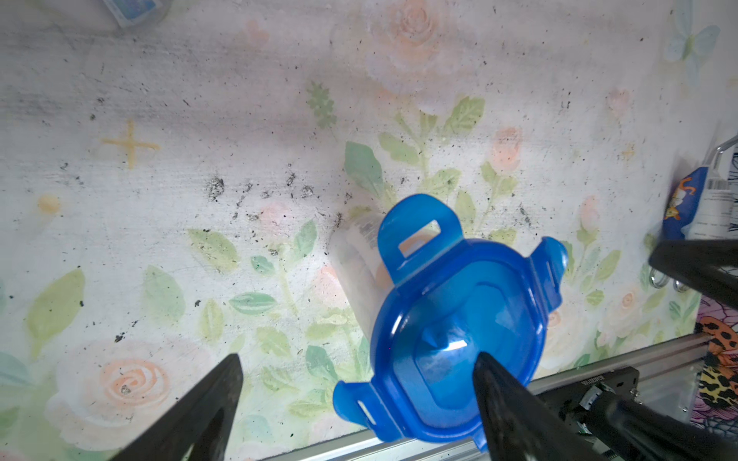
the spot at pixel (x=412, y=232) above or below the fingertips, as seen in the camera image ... above
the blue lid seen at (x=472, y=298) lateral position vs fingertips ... right: 5.0 centimetres
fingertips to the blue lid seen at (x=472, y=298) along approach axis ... 2.6 centimetres
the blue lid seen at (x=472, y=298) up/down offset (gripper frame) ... up: 0.8 centimetres
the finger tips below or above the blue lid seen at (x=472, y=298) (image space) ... below
